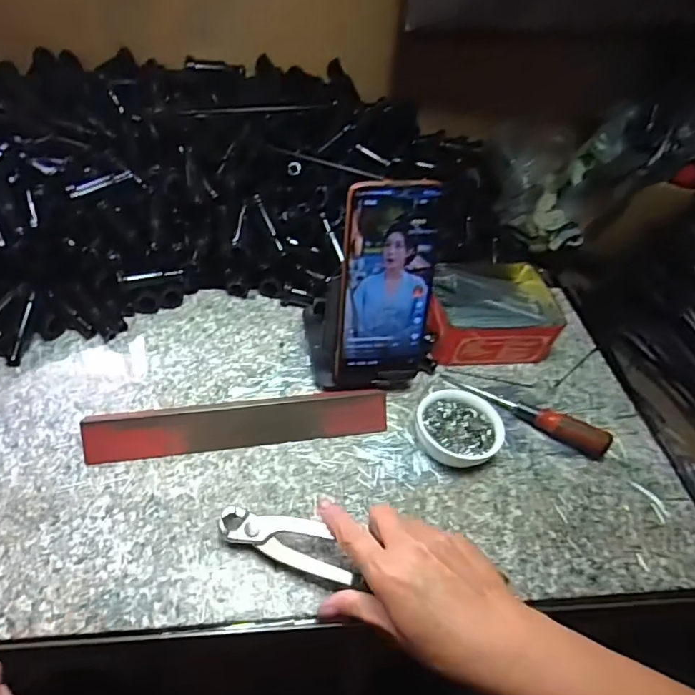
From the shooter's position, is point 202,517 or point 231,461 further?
point 231,461

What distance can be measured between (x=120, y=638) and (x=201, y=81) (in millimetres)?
600

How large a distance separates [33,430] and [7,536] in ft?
0.324

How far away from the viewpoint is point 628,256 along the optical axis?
71.9 cm

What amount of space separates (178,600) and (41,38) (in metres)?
0.622

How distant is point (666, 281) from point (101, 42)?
0.689 metres

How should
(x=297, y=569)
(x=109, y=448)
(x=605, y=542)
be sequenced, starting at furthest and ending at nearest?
(x=605, y=542) → (x=109, y=448) → (x=297, y=569)

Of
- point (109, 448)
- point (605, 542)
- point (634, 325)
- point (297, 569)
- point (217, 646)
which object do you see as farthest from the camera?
point (217, 646)

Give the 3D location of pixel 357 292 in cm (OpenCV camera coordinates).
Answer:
(0.4, -4.0, 46.0)

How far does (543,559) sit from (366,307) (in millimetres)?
248

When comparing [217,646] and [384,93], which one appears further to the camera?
[217,646]

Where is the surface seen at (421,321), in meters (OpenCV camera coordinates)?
(0.059, -0.017, 0.485)

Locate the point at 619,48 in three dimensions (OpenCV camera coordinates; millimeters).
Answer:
(305, -335, 738)

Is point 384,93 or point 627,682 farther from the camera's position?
point 384,93

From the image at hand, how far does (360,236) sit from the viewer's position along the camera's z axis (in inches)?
17.50

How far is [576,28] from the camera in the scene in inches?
29.59

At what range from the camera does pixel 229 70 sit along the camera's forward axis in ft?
2.144

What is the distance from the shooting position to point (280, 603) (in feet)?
1.147

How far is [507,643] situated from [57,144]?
1.950 feet

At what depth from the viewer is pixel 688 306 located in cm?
65.4

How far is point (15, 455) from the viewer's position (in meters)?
0.388

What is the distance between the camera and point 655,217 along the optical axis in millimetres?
696

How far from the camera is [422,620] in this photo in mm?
301
